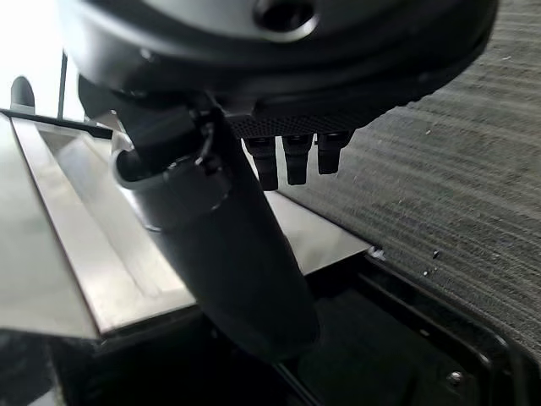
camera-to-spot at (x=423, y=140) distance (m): 0.542
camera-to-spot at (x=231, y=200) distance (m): 0.064
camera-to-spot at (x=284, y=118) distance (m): 0.067
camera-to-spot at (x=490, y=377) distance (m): 0.160
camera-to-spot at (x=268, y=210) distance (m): 0.075
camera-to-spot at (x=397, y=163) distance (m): 0.578
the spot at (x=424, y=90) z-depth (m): 0.055
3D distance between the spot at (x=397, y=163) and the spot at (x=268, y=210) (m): 0.589
